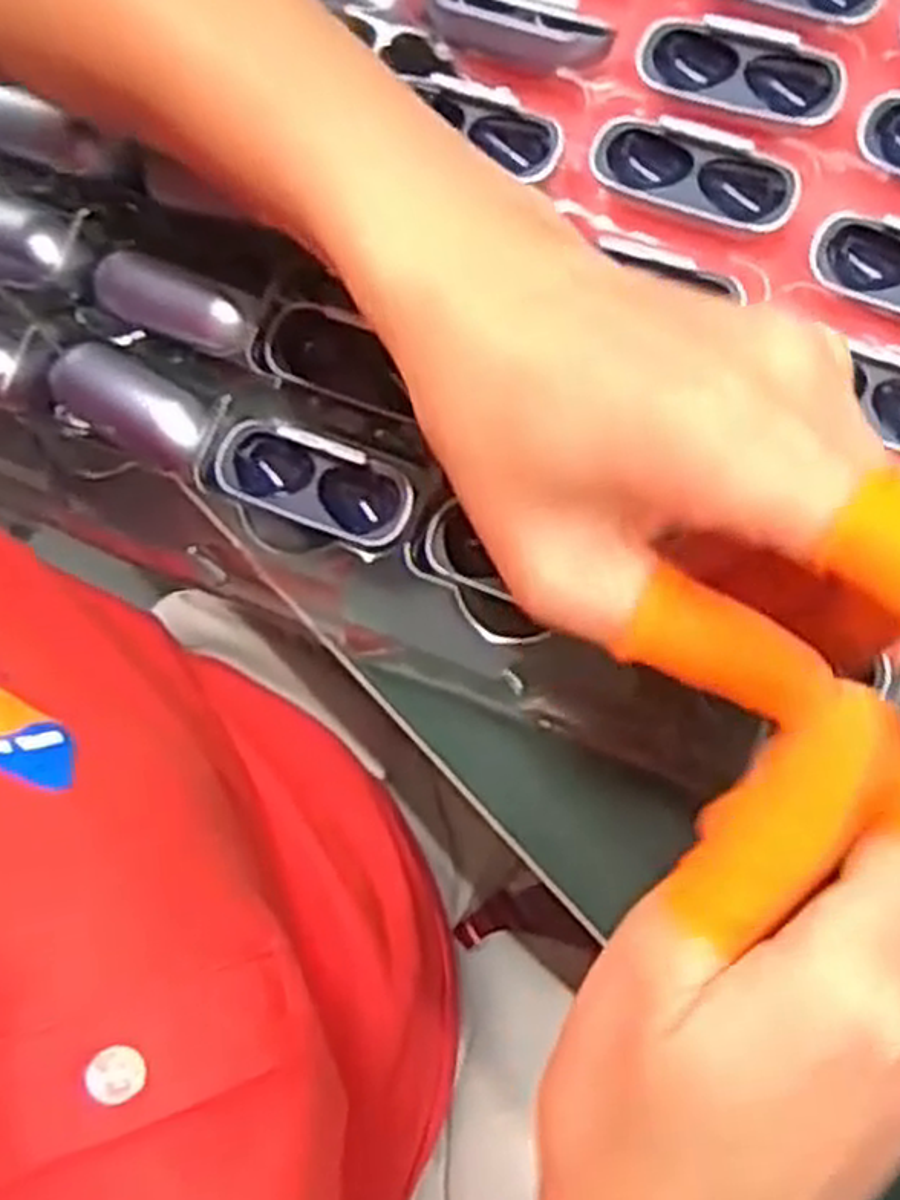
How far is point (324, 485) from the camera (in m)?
0.326
